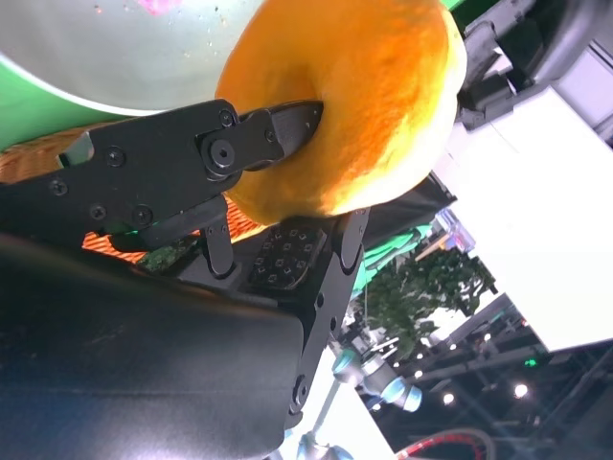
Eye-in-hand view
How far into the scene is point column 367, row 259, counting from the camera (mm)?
1038 millimeters or so.
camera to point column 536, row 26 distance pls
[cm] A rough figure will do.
Roughly 25 centimeters.
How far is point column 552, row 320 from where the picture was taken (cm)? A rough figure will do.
Roughly 222 centimeters from the viewpoint.
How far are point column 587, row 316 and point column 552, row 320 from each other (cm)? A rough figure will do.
Looks like 21 centimeters.
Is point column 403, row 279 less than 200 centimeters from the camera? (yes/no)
no
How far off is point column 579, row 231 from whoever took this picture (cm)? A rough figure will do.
That's 192 centimeters.
